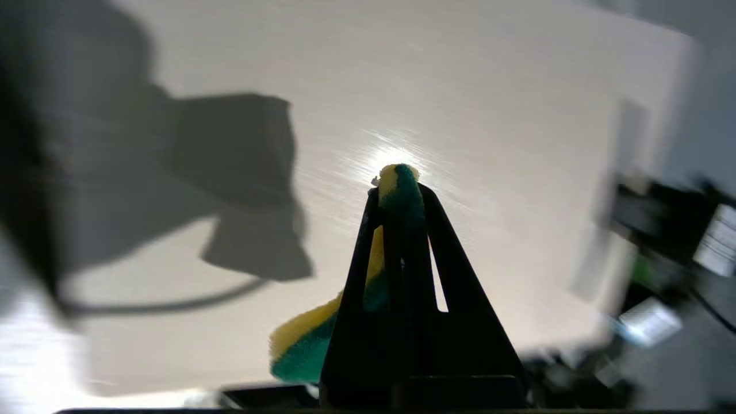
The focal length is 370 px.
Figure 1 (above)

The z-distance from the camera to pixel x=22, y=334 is 9.5 in.
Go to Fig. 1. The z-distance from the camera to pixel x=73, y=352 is 10.2 in.
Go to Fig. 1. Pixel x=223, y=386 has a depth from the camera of 12.6 in.
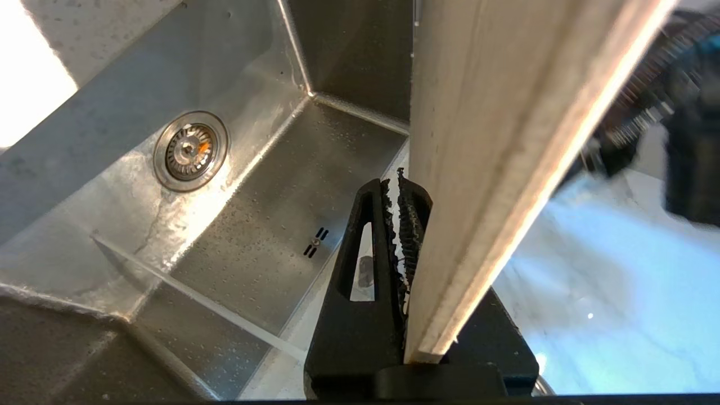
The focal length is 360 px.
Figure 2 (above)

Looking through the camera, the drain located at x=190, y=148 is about 19.0 in away.
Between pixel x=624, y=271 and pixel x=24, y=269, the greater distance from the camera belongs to pixel x=624, y=271.
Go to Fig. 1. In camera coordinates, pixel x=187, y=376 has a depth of 12.1 in.
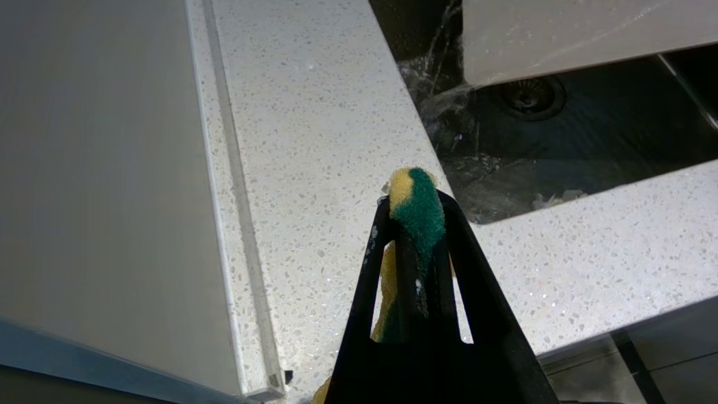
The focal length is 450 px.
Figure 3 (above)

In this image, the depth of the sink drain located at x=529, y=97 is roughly 27.4 in.
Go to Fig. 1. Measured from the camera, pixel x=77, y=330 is 10.2 in away.
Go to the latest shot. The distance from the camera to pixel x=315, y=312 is 12.0 in.
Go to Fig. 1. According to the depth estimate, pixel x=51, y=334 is 9.9 in from the camera.
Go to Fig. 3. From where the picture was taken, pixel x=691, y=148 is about 25.1 in away.
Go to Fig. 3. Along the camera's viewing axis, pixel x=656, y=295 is 11.6 in out.
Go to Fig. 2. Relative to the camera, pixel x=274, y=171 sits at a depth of 23.3 in.
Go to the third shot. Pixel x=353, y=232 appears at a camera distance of 13.2 in.
